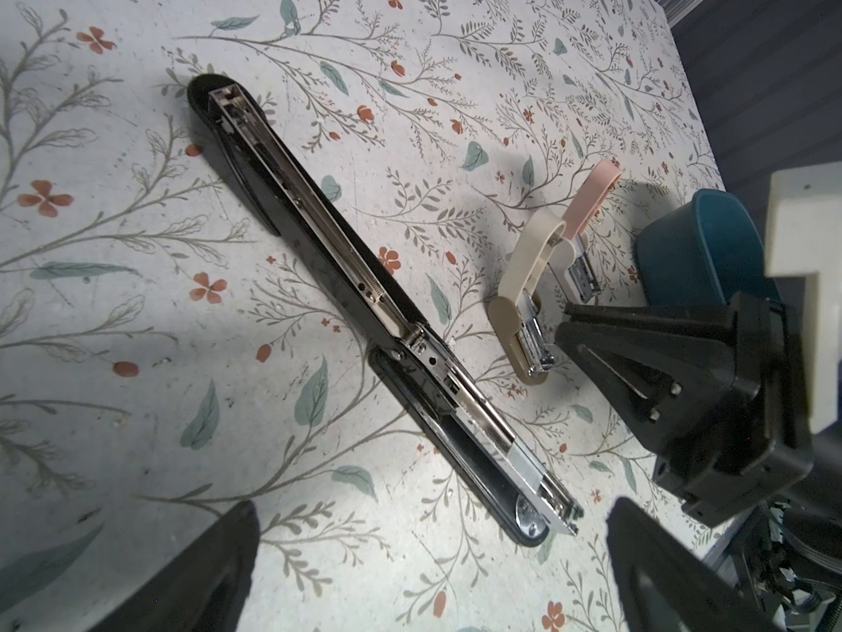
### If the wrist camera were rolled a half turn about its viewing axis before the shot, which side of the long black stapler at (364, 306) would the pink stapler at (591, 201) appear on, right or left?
left

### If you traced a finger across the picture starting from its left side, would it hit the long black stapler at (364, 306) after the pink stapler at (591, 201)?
no

